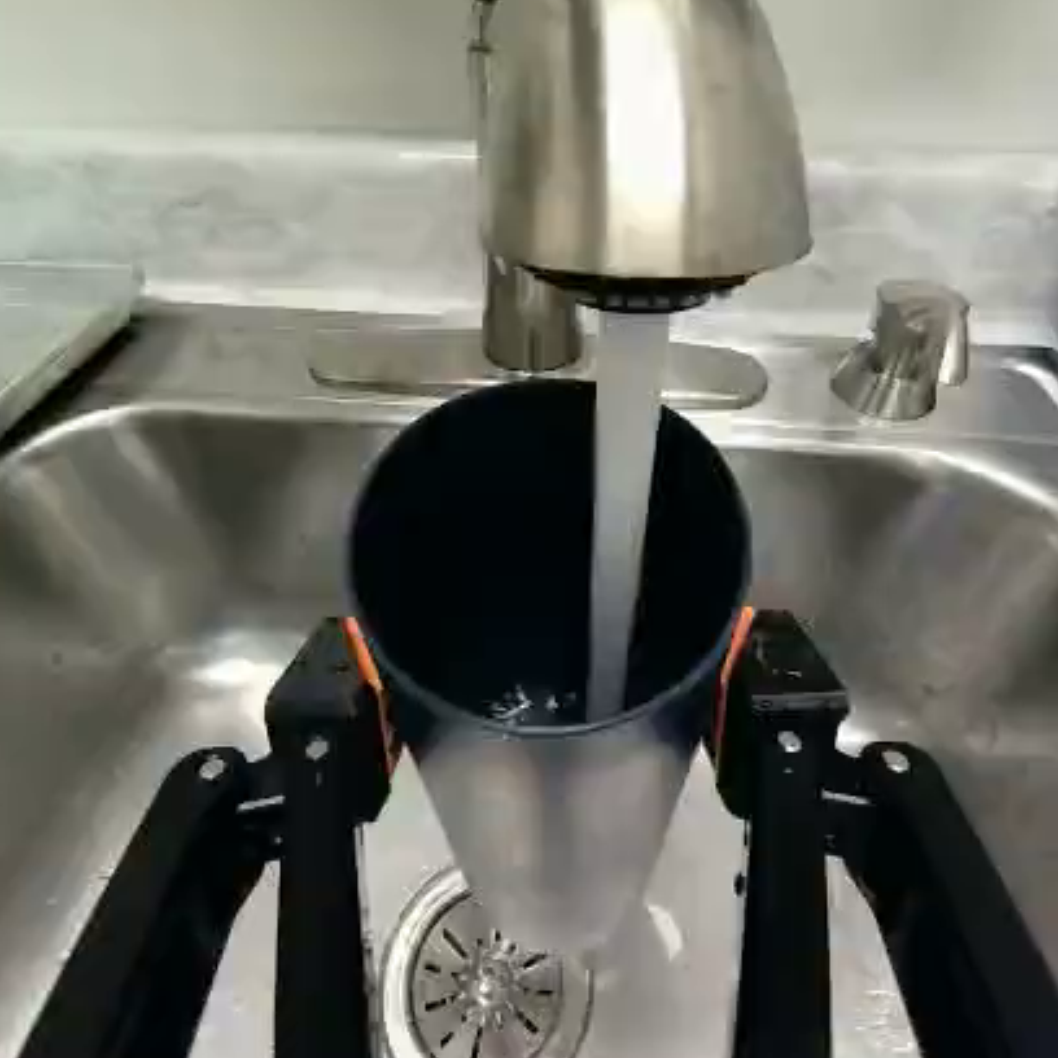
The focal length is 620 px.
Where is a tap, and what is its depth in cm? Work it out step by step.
Pixel: (914, 353)
Endpoints: (877, 418), (944, 289)
Apparent size = sqrt((944 - 877)**2 + (418 - 289)**2) = 145 px
Actual size ~ 7.1 cm
Depth = focal length * actual size / apparent size = 620 * 7.1 / 145 = 30.4 cm
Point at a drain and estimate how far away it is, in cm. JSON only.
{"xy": [475, 1002], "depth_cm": 33.1}
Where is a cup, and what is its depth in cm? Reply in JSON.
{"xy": [475, 509], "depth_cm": 15.8}
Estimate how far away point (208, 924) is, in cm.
10.9
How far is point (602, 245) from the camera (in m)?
0.09
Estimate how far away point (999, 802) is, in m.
0.32
